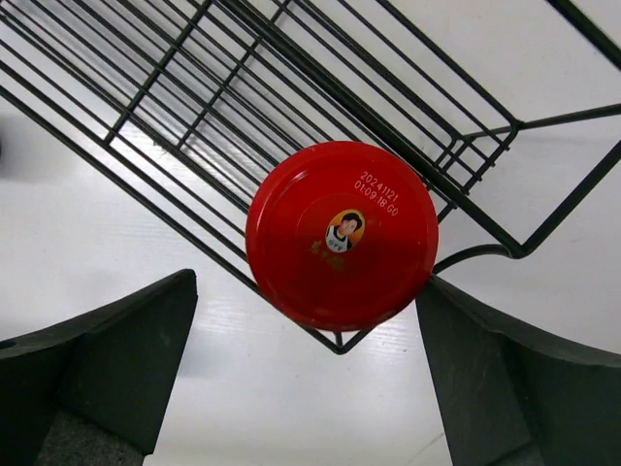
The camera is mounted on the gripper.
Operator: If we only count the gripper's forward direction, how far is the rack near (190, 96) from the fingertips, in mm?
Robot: Roughly 262mm.
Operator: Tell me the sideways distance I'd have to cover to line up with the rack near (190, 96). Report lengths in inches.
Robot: 4.9in left.
